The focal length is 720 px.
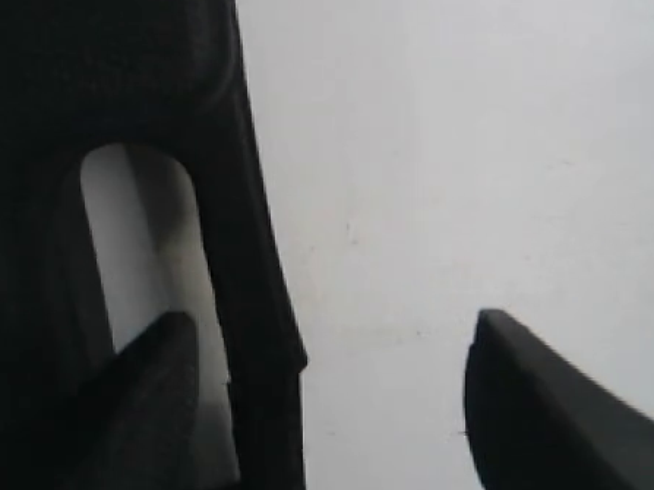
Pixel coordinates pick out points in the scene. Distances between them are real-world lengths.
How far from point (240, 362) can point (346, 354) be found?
70 millimetres

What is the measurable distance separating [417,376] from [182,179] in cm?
8.4

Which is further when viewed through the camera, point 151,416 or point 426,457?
point 426,457

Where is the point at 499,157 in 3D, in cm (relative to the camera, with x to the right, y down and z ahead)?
(4.5, -2.3, 18.5)

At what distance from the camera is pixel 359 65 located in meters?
0.173

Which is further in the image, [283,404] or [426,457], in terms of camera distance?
[426,457]

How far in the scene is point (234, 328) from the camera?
0.126 metres

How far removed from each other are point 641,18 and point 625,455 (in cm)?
14.0

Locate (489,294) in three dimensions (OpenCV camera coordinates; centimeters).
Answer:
(4.4, 1.3, 19.6)

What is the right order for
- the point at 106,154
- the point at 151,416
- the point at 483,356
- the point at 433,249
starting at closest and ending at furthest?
the point at 151,416 → the point at 483,356 → the point at 106,154 → the point at 433,249

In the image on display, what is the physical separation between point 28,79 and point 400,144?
0.313 ft

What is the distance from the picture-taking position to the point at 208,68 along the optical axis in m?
0.113

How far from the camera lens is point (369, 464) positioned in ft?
0.675

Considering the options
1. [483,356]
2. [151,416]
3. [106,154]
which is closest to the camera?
[151,416]

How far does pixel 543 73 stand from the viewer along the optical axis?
0.592 ft

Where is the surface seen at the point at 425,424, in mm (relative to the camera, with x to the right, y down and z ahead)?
(27, 50, 205)

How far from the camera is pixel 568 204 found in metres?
0.192

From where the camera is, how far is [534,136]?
18.5 cm

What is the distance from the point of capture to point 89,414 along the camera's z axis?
0.272ft

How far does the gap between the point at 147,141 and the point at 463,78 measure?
0.092 m

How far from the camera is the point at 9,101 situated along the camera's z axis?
11.0cm

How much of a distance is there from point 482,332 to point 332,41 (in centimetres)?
8.6

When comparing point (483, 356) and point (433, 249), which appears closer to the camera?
point (483, 356)
